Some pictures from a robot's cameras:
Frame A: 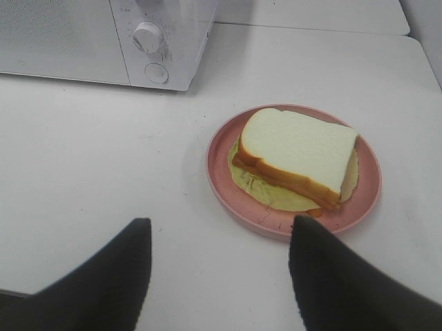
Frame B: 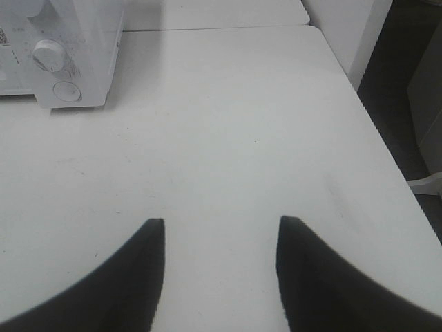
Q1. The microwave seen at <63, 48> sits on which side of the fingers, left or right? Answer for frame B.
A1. left

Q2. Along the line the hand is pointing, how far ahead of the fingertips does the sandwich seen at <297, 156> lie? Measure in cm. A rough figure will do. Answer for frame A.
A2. 26 cm

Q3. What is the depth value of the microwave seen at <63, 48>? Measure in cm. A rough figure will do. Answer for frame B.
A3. 44 cm

